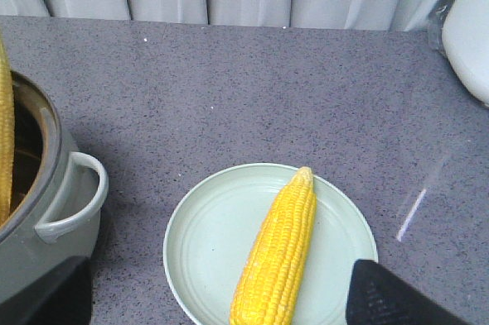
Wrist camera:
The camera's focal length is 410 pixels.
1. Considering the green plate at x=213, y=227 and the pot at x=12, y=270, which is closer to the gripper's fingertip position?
pot
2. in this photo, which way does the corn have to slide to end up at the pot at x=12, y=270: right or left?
left
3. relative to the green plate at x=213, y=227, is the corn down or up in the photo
down
